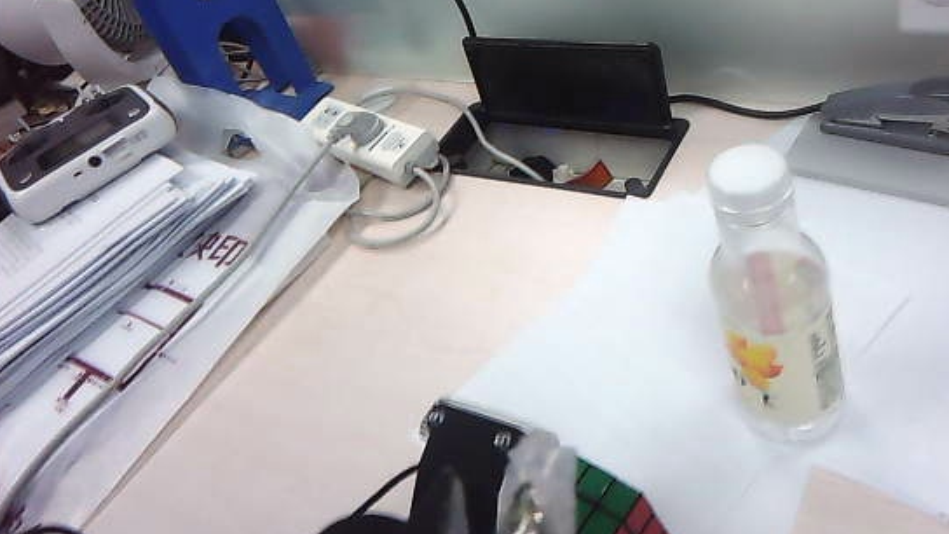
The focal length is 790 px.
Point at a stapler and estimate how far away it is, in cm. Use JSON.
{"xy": [935, 114], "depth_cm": 61.7}
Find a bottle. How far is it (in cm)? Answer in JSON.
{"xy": [768, 280], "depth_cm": 40.8}
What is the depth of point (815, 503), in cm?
46.0
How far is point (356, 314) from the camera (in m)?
0.691
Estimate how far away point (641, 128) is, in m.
0.775
